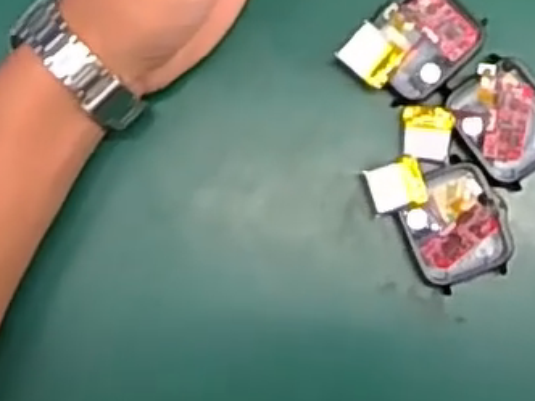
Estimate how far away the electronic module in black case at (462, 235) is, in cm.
36.1
